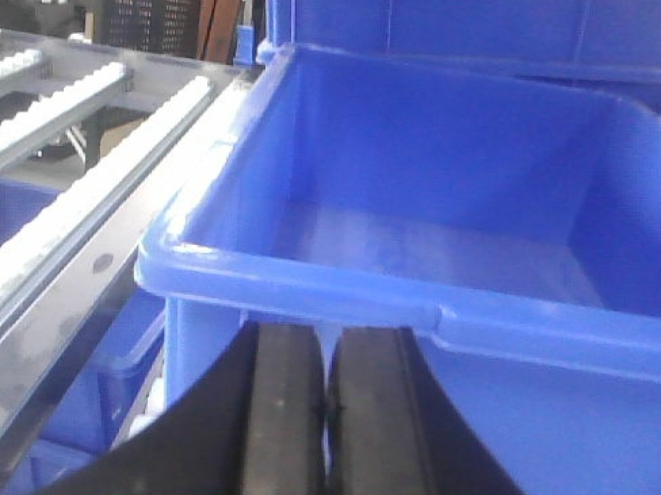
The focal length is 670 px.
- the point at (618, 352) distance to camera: 249 millimeters
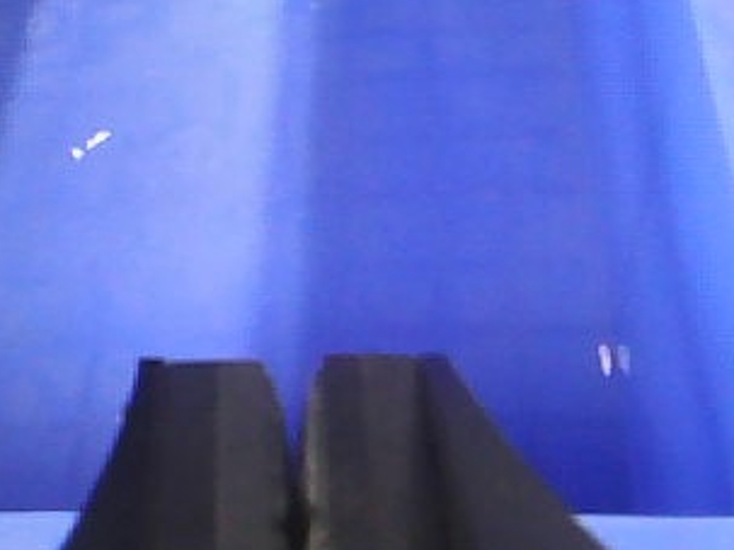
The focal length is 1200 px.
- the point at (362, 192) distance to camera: 477 millimeters
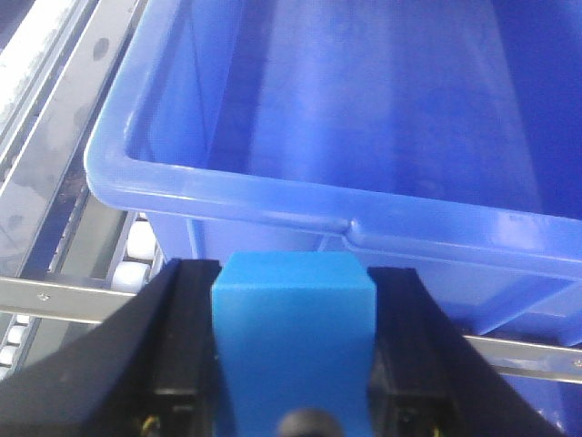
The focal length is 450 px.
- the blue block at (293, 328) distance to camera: 94 millimeters
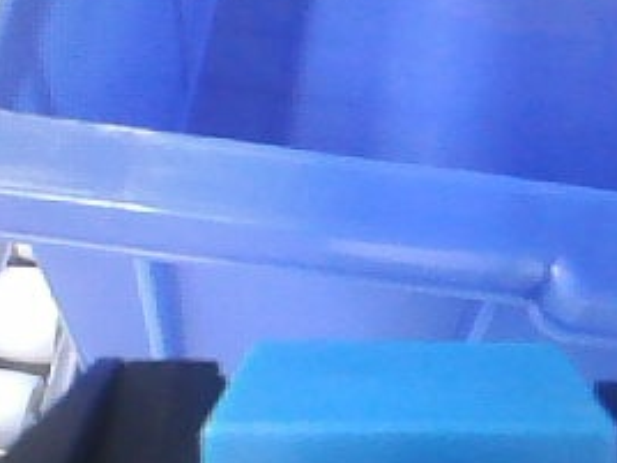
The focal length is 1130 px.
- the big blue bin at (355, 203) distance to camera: 189 millimeters
